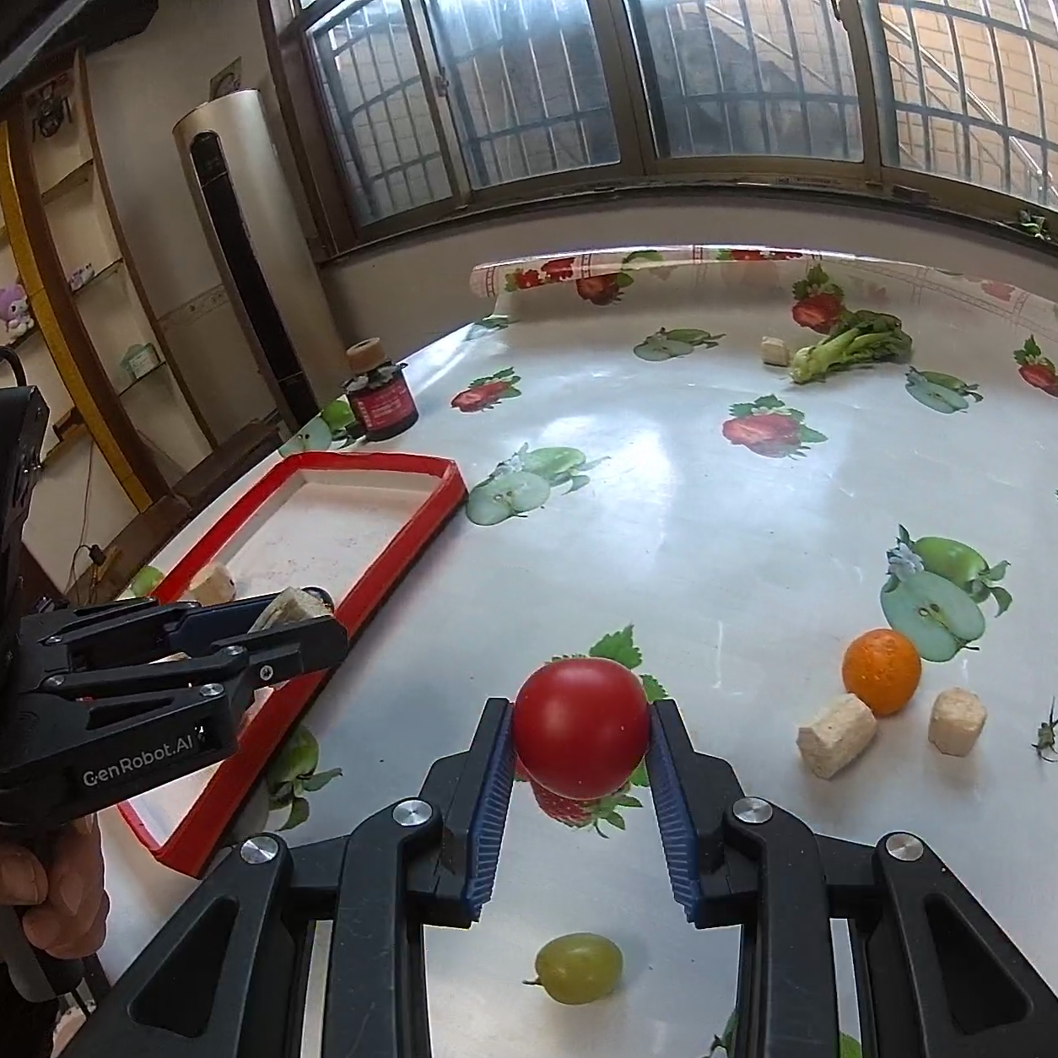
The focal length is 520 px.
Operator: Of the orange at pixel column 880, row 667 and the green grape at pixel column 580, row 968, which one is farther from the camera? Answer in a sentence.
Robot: The orange is deeper.
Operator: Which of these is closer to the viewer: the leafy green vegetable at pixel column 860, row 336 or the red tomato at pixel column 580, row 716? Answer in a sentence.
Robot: The red tomato is closest.
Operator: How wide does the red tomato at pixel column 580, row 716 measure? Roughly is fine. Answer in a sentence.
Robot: My estimate is 30 mm.
